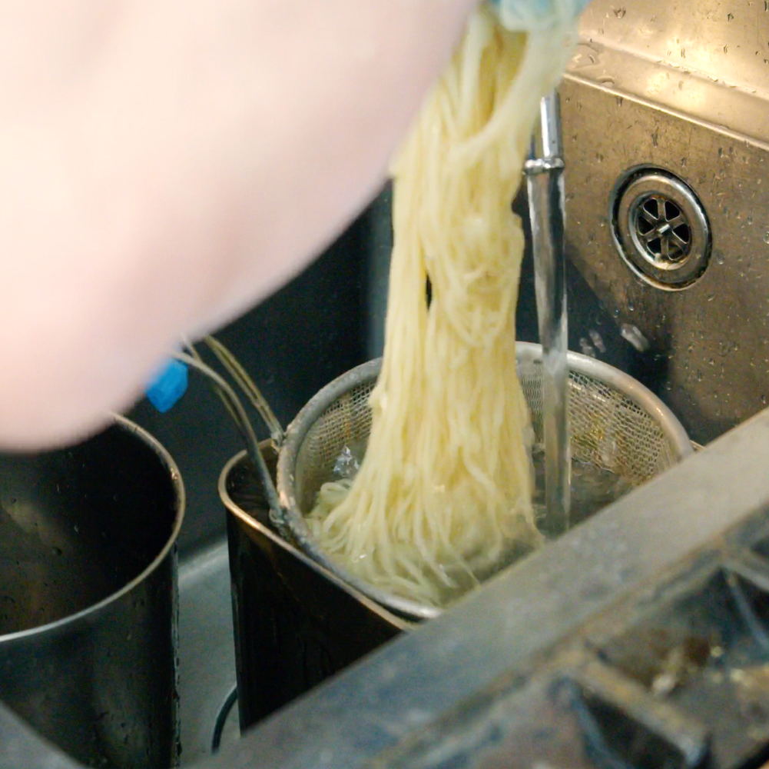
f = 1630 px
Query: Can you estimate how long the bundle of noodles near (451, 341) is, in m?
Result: 0.317
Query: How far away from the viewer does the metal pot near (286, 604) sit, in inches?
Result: 33.8
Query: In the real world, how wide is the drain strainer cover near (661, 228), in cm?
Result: 7.4
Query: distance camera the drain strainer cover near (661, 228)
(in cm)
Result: 96.1
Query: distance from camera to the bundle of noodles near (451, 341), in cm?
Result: 86.8
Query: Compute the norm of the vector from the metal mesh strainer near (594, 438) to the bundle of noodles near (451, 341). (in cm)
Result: 17.1
